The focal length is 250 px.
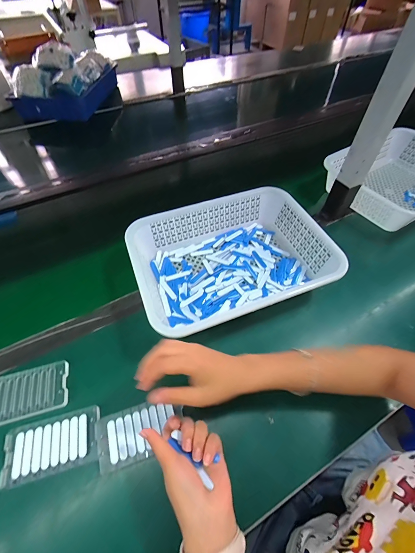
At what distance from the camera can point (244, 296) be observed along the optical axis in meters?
0.492

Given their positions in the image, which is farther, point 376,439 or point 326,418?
point 376,439

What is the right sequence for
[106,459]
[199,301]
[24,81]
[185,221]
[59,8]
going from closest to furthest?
[106,459], [199,301], [185,221], [24,81], [59,8]

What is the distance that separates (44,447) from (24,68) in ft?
3.910

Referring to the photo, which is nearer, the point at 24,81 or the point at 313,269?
the point at 313,269

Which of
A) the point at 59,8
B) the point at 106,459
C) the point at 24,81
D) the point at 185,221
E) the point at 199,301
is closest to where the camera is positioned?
the point at 106,459

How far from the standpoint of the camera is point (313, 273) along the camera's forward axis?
523 millimetres

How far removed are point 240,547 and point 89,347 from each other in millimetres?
337

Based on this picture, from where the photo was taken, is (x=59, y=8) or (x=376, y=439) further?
(x=59, y=8)

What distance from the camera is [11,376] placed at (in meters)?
0.400

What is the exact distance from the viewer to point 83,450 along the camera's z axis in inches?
13.64

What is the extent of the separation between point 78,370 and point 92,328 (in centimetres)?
7.3

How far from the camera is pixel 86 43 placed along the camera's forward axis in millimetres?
1309

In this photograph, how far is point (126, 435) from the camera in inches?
13.96

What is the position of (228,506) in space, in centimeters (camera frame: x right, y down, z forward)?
(2.3, 24.6, 27.1)

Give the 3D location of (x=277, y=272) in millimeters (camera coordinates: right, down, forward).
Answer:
(146, -8, 533)

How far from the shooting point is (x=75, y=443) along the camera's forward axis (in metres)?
0.351

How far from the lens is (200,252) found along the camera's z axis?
0.569 m

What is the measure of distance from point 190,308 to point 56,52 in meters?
1.157

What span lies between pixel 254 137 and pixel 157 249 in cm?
64.2

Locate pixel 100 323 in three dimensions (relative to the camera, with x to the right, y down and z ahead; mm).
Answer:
(-197, 87, 466)

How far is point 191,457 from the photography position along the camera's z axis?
29.5 cm

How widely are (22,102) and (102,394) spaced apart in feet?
3.750
